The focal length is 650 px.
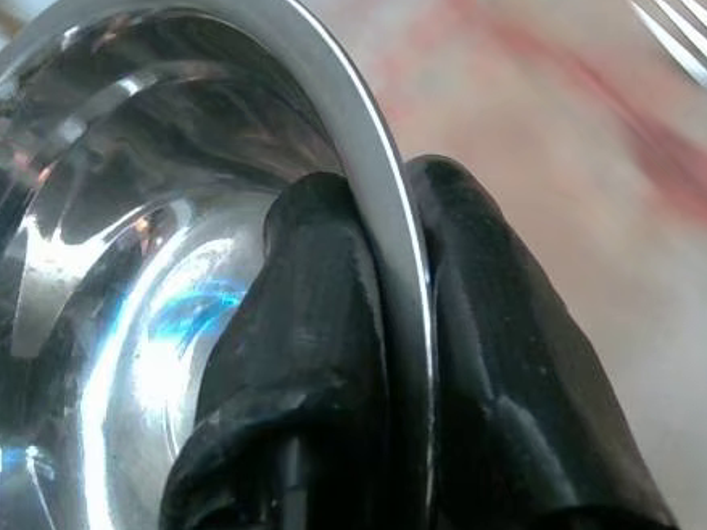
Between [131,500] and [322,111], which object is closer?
[322,111]

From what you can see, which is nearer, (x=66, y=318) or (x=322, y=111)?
(x=322, y=111)

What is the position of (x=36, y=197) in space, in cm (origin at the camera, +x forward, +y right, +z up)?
(15.3, -7.4, 1.6)

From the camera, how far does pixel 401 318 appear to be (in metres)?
0.064

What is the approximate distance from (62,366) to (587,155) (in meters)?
0.154

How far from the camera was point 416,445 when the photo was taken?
0.061 m

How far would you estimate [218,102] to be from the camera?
0.126 meters

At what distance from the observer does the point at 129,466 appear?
15.0 cm

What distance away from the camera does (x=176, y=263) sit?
15.2 centimetres

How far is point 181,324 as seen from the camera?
0.150 m

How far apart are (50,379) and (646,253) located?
5.79 inches

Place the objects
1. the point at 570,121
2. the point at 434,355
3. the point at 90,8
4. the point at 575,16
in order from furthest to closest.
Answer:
the point at 575,16, the point at 570,121, the point at 90,8, the point at 434,355

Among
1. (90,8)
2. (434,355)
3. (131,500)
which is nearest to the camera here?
(434,355)

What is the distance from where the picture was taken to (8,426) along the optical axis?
6.20 inches

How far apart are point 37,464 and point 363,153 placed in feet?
0.418

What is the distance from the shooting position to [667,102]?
17.9cm

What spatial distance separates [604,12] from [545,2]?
55 mm

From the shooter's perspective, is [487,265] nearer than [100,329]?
Yes

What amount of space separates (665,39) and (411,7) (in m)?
0.285

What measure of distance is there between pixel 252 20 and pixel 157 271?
0.267 feet

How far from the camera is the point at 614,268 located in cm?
15.6

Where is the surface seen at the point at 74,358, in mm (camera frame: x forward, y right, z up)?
(160, -68, -23)

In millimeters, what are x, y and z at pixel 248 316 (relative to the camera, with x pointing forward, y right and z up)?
(61, -10, -5)
